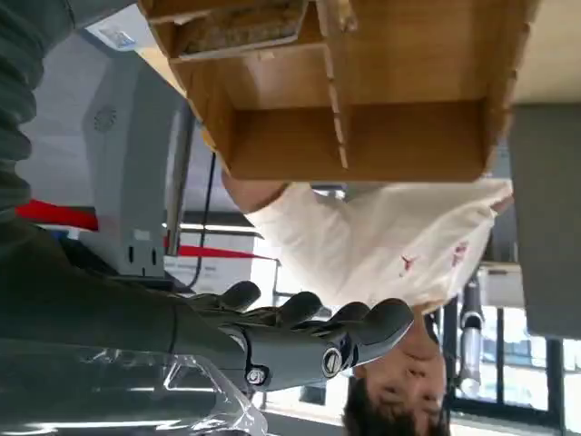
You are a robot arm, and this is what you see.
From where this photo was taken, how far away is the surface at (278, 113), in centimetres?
31.8cm
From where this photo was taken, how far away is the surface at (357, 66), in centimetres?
26.6cm
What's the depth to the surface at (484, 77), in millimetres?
257mm
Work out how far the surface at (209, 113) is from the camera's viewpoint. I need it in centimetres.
28.0cm
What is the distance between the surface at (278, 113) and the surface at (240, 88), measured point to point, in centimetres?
3.6cm
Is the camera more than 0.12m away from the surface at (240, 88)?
yes
